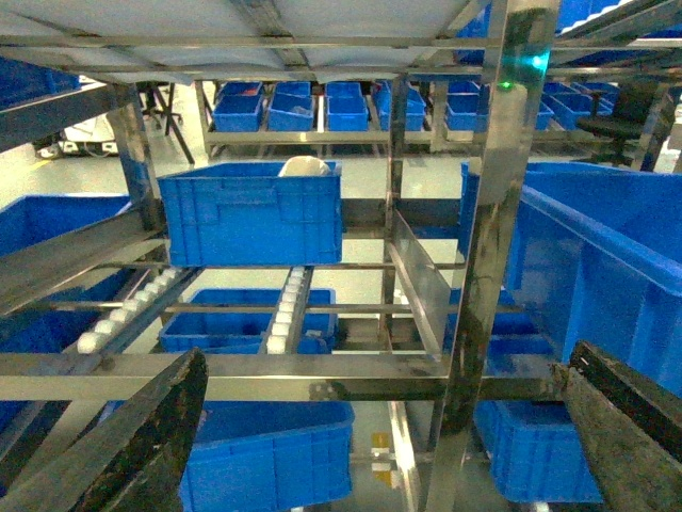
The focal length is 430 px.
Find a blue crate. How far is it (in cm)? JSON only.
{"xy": [232, 213], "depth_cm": 75.1}
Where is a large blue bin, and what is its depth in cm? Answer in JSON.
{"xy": [263, 456], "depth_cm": 69.7}
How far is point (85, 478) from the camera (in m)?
0.06
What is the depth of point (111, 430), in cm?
7.1
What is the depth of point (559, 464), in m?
0.76
